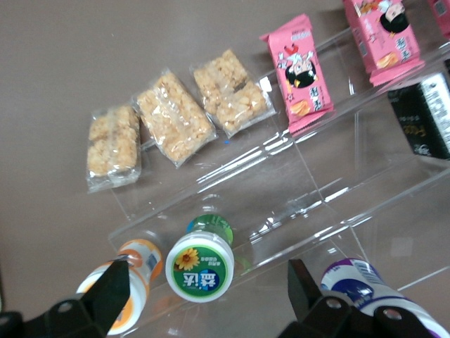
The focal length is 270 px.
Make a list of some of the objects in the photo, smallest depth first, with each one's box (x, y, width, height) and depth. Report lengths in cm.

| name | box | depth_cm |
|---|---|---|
| purple white bottle | [321, 258, 129, 80] | 20.2 |
| green white gum bottle | [165, 214, 69, 89] | 21.7 |
| black box | [388, 73, 62, 87] | 23.2 |
| orange white bottle | [77, 239, 86, 95] | 27.0 |
| pink snack packet | [343, 0, 82, 86] | 29.4 |
| pink snack packet | [260, 14, 73, 122] | 29.9 |
| clear plastic display rack | [110, 1, 340, 336] | 37.4 |

